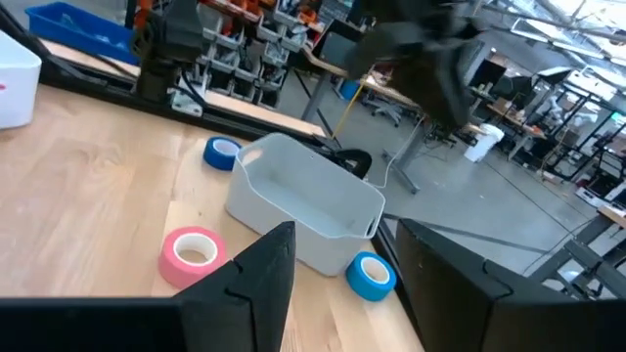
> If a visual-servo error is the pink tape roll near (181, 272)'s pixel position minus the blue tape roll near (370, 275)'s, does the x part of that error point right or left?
Left
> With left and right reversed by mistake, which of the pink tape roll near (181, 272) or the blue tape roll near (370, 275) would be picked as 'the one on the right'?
The pink tape roll
